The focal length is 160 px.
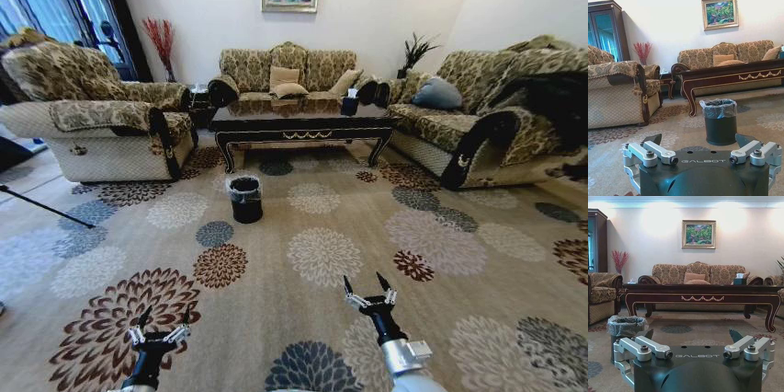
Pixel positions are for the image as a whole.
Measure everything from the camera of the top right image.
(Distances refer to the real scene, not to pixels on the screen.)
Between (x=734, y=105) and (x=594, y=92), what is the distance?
4.376ft

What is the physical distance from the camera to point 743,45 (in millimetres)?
3429

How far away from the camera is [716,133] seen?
1.045 m

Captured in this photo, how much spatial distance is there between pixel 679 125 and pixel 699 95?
4.801ft

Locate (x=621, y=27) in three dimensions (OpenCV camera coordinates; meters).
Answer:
(-1.406, -1.533, 3.516)

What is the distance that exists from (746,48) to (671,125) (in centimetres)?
264.9

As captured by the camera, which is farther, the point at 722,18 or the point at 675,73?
the point at 722,18

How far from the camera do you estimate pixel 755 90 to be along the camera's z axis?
294.4 centimetres

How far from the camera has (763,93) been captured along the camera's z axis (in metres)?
2.509

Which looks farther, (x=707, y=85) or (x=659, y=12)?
(x=659, y=12)

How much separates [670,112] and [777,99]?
4.553 feet

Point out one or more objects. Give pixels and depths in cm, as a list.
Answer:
- slant (750, 73): 170.1 cm

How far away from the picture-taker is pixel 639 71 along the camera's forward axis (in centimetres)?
159.9

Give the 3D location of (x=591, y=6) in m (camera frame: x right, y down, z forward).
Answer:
(-1.885, -1.823, 3.249)

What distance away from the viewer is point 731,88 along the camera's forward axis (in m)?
2.915

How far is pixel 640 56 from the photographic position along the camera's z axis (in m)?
3.633

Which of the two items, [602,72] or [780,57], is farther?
[780,57]

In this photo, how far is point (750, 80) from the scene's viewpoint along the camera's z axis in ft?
5.494
